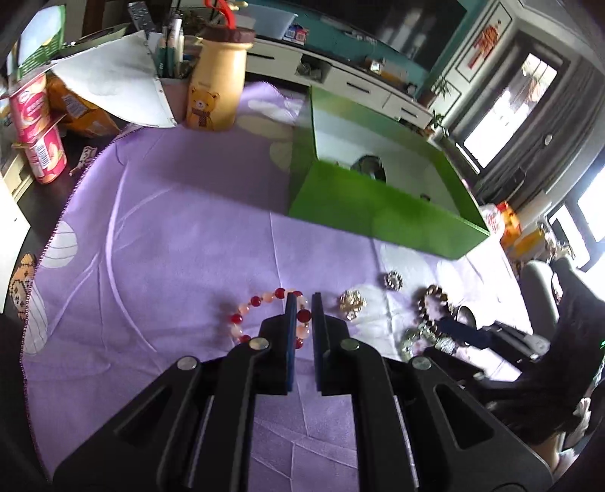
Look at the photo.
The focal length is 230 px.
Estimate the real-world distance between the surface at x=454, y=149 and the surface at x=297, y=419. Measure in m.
3.110 m

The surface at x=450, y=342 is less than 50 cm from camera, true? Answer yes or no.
yes

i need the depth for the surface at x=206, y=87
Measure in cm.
21.1 cm

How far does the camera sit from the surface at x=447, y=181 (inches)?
13.6 in

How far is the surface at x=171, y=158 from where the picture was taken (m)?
0.212 m

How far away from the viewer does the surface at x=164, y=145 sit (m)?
0.218 m

